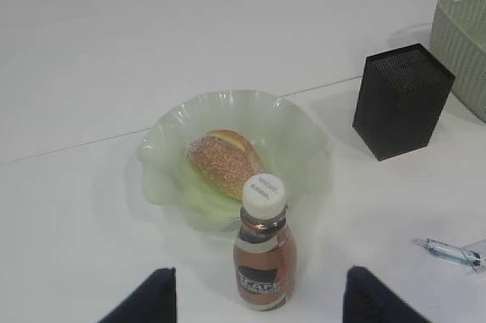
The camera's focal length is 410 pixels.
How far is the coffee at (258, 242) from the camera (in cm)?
34.3
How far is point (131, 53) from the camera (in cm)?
68.9
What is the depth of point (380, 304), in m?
0.095
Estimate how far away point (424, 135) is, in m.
0.514
